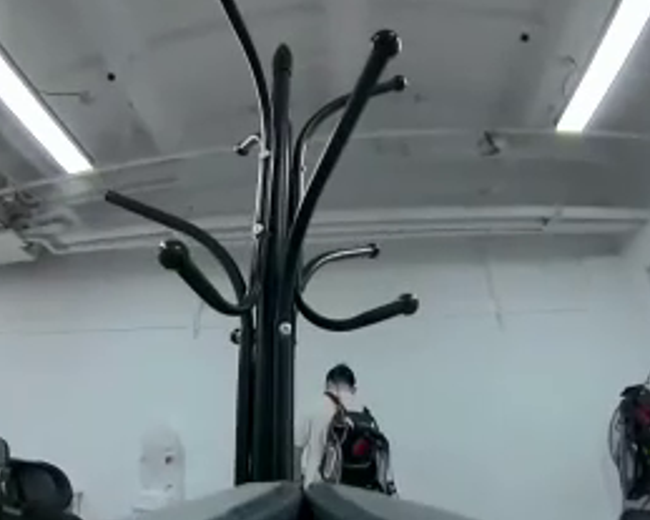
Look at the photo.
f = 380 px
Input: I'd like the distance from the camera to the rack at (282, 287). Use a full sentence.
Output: The camera is separated from the rack at (282, 287) by 336 mm.
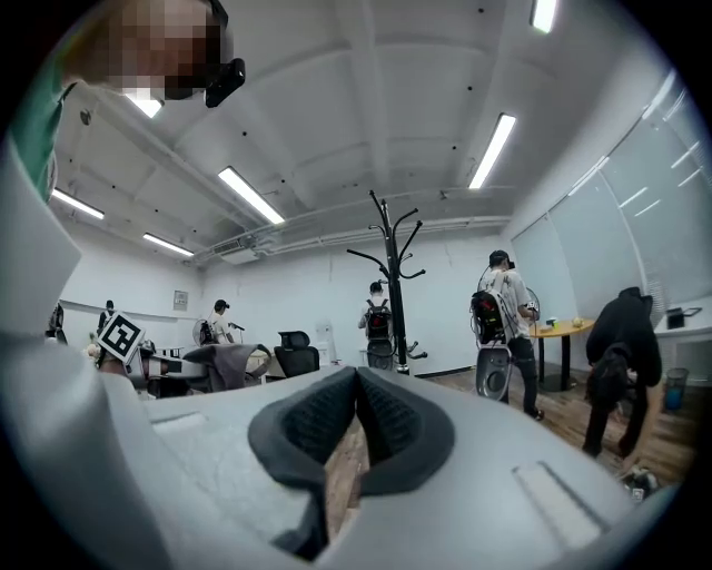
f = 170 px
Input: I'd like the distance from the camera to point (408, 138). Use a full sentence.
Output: The camera is separated from point (408, 138) by 2195 mm.
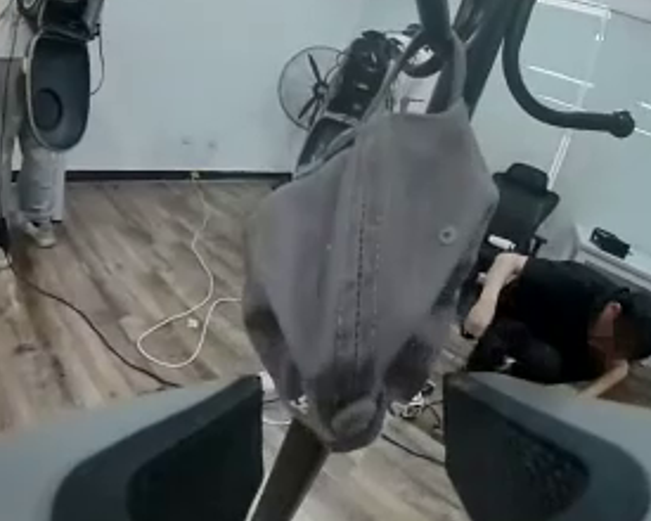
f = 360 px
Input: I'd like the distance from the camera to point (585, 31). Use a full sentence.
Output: The camera is separated from point (585, 31) by 1977 mm.
